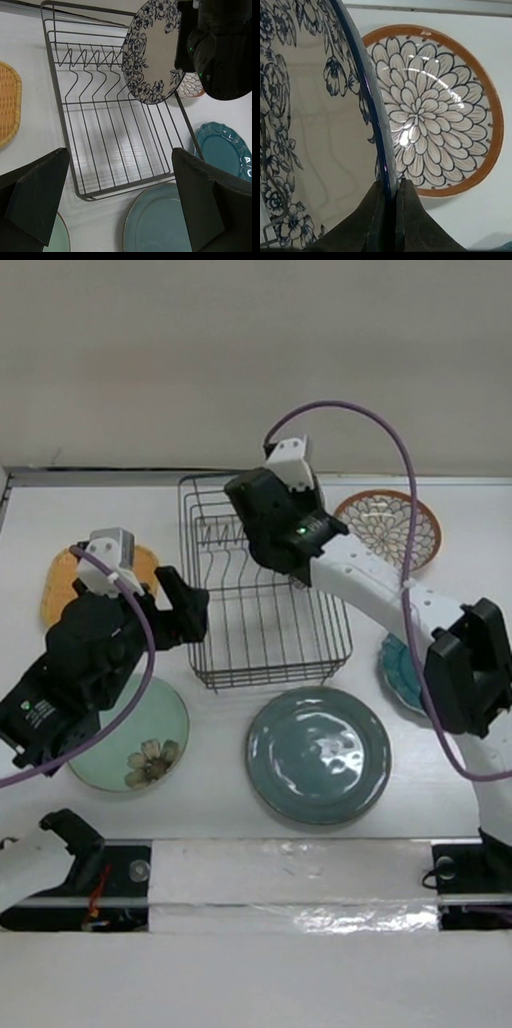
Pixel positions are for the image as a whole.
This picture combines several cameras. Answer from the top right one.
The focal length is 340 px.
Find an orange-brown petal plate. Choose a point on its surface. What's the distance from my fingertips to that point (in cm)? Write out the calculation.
Where the fingertips would meet: pixel (394, 188), depth: about 14.9 cm
Orange-brown petal plate: pixel (434, 121), depth: about 40.7 cm
Forward = object depth - fingertip depth = 40.7 - 14.9 = 25.8 cm
Right of the fingertips: about 3.9 cm
Down from the fingertips: about -4.7 cm
Total distance = sqrt(forward^2 + right^2 + down^2) = sqrt(25.8^2 + 3.9^2 + (-4.7)^2) = 26.5 cm
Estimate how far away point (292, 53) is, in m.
0.202
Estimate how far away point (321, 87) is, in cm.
18.4
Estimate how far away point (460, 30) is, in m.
0.476
